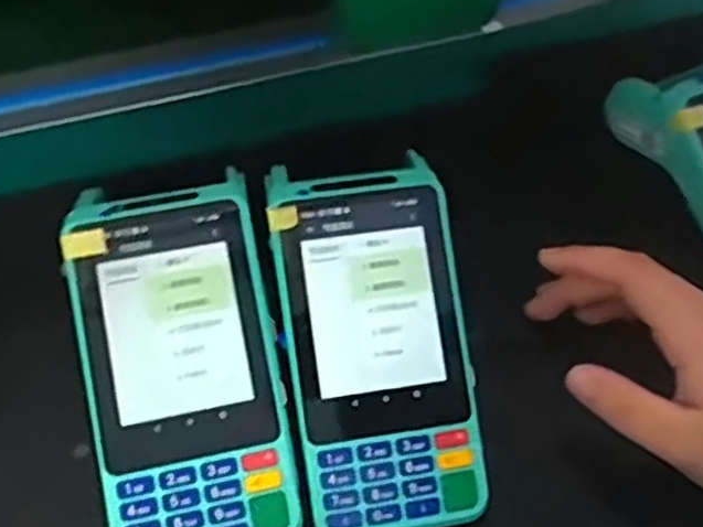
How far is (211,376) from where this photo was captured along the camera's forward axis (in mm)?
319

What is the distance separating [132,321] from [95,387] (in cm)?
3.0

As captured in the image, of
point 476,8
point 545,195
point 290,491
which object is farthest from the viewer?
point 476,8

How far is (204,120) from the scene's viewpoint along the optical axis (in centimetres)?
42.8

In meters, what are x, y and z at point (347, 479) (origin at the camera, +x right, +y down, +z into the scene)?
(-0.002, 0.087, 0.316)

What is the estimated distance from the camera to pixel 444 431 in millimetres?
320

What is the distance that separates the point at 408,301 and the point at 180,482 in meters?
0.116

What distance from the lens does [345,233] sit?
333 millimetres

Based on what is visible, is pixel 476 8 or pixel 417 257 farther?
pixel 476 8

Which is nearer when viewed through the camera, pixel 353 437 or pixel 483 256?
pixel 353 437

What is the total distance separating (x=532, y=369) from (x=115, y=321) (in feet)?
0.601

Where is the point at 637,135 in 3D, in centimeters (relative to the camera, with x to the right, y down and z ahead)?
(14.9, -6.7, 40.4)

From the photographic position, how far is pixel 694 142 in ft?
1.190

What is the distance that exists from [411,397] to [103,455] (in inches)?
4.86

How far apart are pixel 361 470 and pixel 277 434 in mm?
37

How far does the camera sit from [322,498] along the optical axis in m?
0.315

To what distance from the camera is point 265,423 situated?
0.316 metres

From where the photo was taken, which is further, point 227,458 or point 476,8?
point 476,8

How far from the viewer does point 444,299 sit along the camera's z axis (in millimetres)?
333

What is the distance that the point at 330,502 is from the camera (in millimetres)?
315

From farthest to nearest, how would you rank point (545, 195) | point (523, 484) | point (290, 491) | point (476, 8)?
1. point (476, 8)
2. point (545, 195)
3. point (523, 484)
4. point (290, 491)

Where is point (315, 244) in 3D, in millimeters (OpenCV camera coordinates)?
(-15, -8, 331)

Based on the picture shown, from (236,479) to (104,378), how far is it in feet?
0.217
